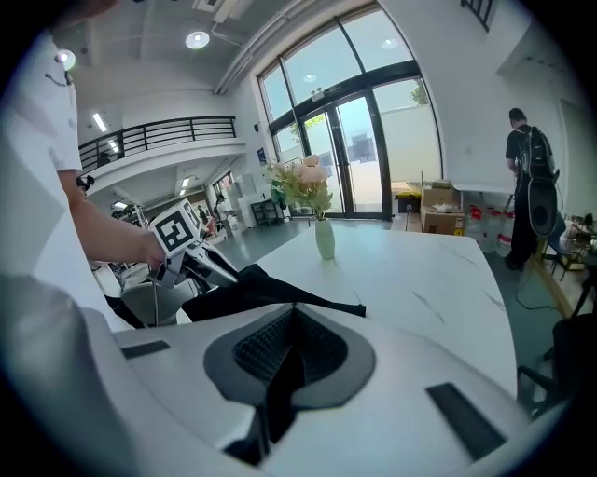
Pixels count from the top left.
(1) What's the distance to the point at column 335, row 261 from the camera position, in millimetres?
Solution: approx. 412 millimetres
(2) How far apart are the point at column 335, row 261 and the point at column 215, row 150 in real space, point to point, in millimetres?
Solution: approx. 4319 millimetres
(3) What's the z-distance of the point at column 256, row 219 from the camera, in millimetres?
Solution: approx. 4290 millimetres
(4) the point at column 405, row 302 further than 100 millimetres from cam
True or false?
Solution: true
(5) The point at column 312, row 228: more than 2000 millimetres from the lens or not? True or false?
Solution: false
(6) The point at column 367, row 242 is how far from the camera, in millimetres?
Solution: approx. 464 millimetres
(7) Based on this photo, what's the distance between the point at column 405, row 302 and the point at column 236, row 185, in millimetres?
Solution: approx. 4868 millimetres
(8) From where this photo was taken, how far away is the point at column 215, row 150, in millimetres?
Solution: approx. 3205 millimetres
